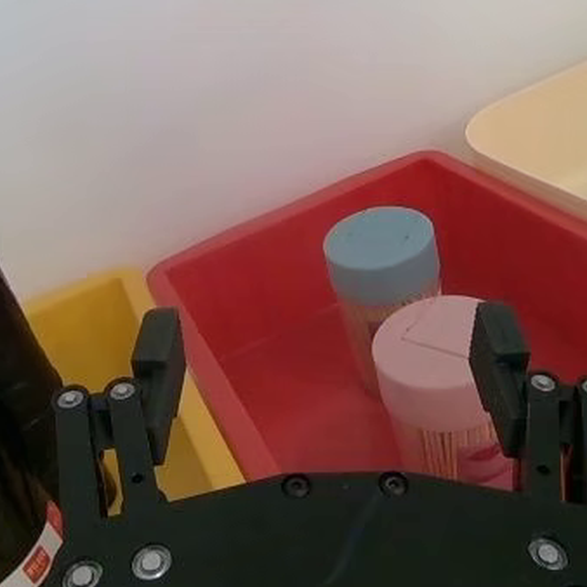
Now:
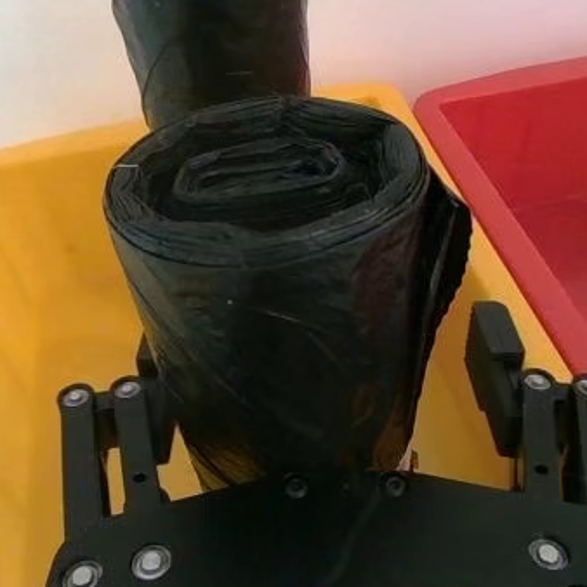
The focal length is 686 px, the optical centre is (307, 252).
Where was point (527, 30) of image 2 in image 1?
[239, 199]
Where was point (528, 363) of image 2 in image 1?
[197, 441]
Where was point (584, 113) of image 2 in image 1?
[292, 249]
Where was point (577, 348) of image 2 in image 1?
[235, 420]
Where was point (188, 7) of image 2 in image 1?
out of view
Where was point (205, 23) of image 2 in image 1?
out of view
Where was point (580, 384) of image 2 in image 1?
on the gripper
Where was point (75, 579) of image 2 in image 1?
on the gripper
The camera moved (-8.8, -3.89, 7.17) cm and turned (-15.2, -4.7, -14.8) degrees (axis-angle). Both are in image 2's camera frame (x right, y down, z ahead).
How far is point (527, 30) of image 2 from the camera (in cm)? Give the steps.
In image 1: (239, 199)
Lens distortion: small
With the camera's turn undone = (239, 199) rotated by (15.2, 4.7, 14.8) degrees = (334, 1)
Parallax in x = 334 - 527 = -193 px
Pixels from centre = 334 - 307 = 27 px
Depth = (focal length · move right - pixels from centre · move ahead) / parallax = (686 · (-8.8) - 27 · 7.17) / (-193) = (-6036.8 - 193.59) / (-193) = -6230.39 / (-193) = 32.3 cm
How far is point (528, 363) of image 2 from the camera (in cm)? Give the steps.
In image 1: (197, 441)
Lens distortion: small
With the camera's turn undone = (197, 441) rotated by (15.2, 4.7, 14.8) degrees = (237, 230)
Parallax in x = 237 - 528 = -291 px
Pixels from centre = 237 - 307 = -70 px
Depth = (focal length · move right - pixels from centre · move ahead) / parallax = (686 · (-8.8) - (-70) · 7.17) / (-291) = (-6036.8 - (-501.9)) / (-291) = -5534.9 / (-291) = 19.0 cm
